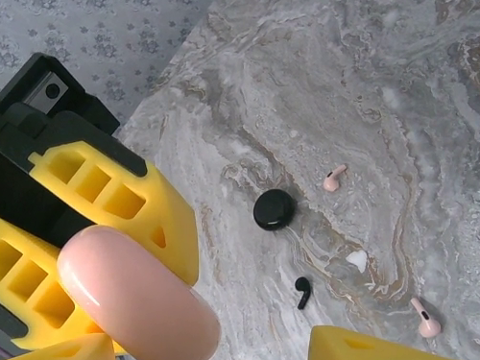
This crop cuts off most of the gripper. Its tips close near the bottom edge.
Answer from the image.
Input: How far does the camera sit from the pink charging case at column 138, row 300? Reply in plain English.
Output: Roughly 3.6 inches.
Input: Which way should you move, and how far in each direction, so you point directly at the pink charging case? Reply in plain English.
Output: 0.7 inches to the left and 0.5 inches up, roughly.
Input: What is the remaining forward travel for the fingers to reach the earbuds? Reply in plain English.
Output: 12.0 inches in the pointing direction.
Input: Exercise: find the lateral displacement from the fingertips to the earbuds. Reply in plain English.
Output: Approximately 5.3 inches to the right.
